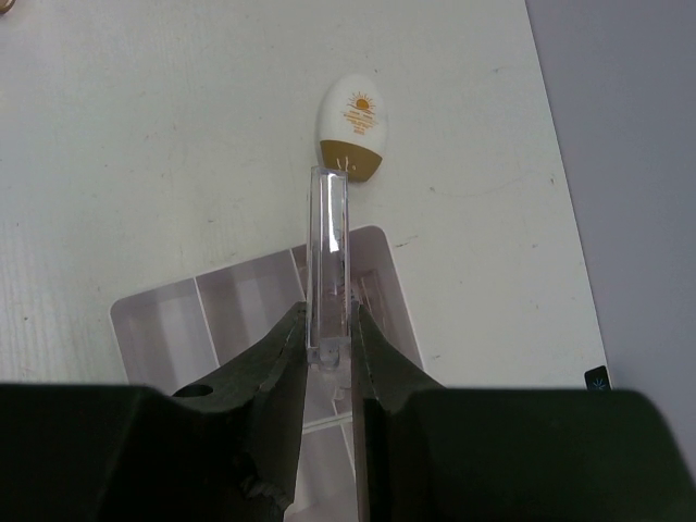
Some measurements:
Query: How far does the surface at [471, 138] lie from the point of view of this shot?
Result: From where the picture was taken, the surface at [471, 138] is about 17.0 inches away.
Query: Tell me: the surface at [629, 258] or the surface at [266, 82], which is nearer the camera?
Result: Of the surface at [629, 258] and the surface at [266, 82], the shallower in depth is the surface at [266, 82].
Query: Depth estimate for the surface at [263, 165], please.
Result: The distance between the camera and the surface at [263, 165] comes out to 13.7 inches.
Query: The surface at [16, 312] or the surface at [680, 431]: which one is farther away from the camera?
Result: In this photo, of the surface at [16, 312] and the surface at [680, 431], the more distant one is the surface at [680, 431].
